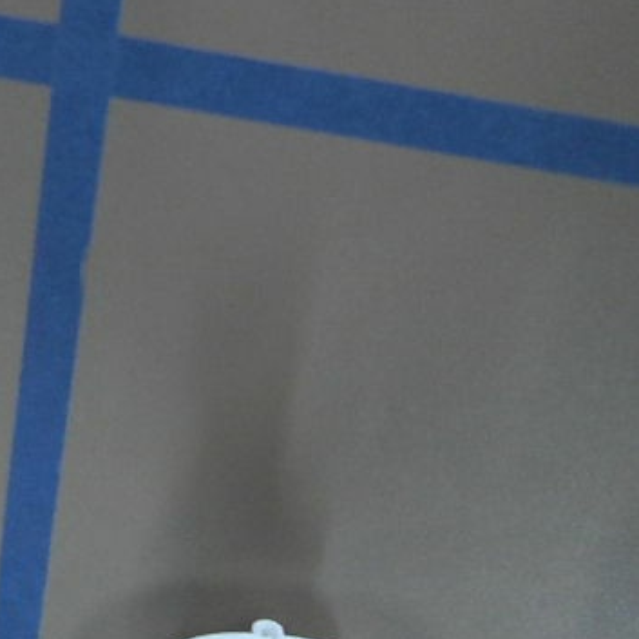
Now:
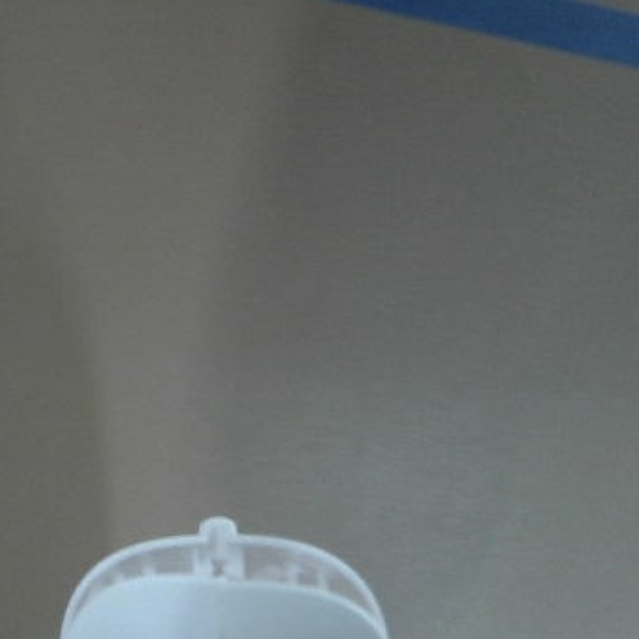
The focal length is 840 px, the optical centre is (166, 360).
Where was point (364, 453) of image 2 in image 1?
out of view
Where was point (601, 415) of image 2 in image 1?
out of view
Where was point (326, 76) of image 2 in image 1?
out of view
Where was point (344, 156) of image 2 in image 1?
out of view
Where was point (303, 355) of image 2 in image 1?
out of view
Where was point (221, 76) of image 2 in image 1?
out of view
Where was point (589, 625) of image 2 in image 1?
out of view
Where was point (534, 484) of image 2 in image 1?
out of view
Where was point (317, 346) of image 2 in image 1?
out of view
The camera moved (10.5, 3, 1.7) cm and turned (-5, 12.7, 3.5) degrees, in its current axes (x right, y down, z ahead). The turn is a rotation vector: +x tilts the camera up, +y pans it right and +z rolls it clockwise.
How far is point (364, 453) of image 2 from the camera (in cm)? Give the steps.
Match in image 1: out of view, so can't triangulate
Estimated depth ≈ 21.5 cm
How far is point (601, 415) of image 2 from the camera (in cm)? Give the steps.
Match in image 1: out of view, so can't triangulate
Estimated depth ≈ 22.5 cm
